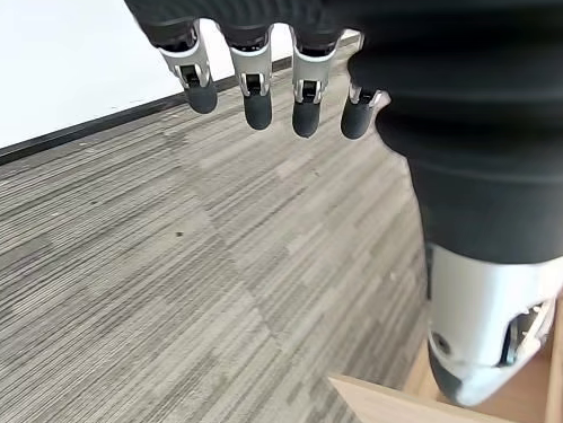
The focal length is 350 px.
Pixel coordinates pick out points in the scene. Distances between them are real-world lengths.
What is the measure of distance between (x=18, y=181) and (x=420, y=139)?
2.067 feet

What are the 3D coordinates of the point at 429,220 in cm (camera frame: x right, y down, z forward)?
(3.1, 0.2, 7.3)

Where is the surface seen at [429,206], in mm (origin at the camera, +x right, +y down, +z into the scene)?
(30, -1, 71)

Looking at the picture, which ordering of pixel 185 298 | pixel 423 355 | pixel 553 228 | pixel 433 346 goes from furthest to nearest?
pixel 423 355 → pixel 185 298 → pixel 433 346 → pixel 553 228

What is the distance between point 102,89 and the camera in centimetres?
56.7

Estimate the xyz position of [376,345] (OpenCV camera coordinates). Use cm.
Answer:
(31.7, 44.9, 116.8)

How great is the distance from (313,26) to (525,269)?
6.3cm

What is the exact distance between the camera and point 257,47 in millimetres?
135

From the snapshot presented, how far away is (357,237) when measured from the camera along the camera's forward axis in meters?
1.166

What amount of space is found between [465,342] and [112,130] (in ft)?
2.238

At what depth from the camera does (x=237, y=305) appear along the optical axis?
0.773 m

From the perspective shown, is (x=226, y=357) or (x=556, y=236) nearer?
(x=556, y=236)

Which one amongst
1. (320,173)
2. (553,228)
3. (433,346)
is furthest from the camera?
(320,173)

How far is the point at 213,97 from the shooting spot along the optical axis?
0.528 feet

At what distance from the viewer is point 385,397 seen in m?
0.782

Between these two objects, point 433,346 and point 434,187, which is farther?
point 433,346

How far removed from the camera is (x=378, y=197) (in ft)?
4.272

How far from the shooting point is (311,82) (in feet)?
0.507

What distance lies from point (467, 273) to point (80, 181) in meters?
0.642

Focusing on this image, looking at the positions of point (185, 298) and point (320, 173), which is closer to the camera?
point (185, 298)

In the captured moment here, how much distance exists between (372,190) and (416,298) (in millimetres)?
509

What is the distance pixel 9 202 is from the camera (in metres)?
0.520

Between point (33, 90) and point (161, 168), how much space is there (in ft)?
0.804
